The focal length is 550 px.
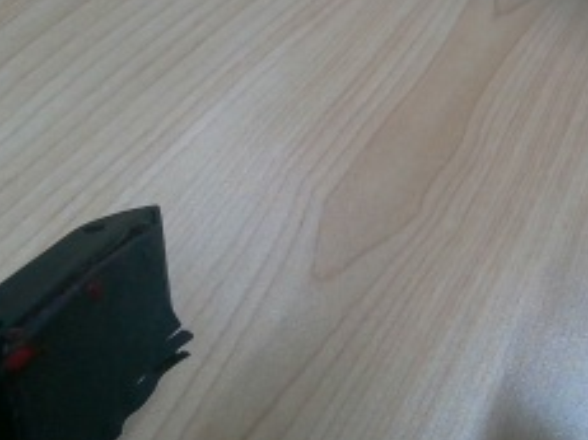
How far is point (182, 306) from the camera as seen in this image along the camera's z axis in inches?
5.00

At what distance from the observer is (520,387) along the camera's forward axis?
0.372 ft

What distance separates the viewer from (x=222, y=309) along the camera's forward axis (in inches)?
4.98

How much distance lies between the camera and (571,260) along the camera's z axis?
13.1 cm

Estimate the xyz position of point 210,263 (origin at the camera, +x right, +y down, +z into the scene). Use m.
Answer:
(-0.019, 0.010, 0.133)

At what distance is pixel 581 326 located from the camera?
0.121 metres

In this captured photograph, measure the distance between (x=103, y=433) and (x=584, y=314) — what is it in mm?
104

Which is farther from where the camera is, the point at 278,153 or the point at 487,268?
the point at 278,153

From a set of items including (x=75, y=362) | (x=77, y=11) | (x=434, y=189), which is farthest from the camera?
(x=77, y=11)

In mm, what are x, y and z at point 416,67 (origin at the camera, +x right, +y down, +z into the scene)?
(40, -49, 174)

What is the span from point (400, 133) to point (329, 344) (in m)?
0.068

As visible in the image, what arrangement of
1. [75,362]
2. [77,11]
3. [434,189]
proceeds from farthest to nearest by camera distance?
[77,11] → [434,189] → [75,362]

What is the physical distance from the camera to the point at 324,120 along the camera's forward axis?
6.31 inches

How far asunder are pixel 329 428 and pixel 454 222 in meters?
0.060

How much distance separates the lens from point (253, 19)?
0.188 m

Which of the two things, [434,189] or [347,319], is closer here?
[347,319]

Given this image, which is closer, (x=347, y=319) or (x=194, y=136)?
(x=347, y=319)

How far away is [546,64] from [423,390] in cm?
12.2

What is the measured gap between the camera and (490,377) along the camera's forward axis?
0.115m

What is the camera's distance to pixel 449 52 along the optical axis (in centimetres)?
17.9

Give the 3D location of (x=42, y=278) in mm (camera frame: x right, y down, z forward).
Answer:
(-30, 7, 72)
